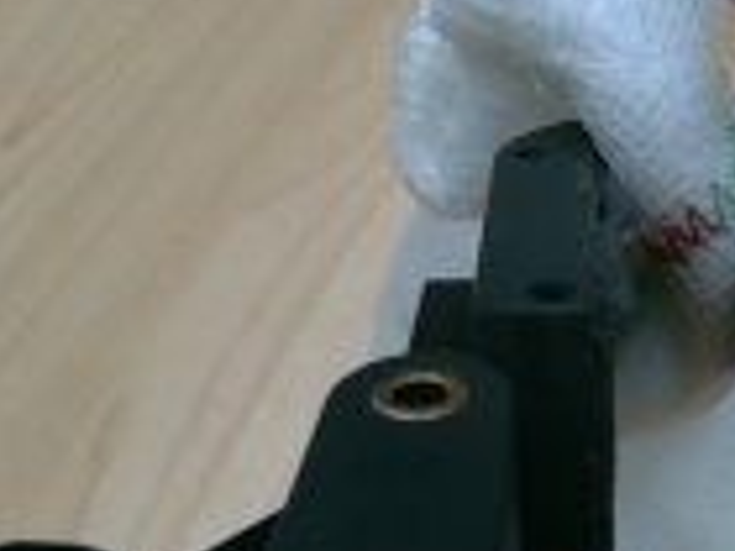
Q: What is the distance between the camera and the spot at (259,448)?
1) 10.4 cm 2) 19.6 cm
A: 2)
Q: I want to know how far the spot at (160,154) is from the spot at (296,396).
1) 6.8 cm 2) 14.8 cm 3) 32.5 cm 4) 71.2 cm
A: 1)
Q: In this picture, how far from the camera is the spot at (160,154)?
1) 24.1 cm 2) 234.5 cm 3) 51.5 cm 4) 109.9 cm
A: 1)
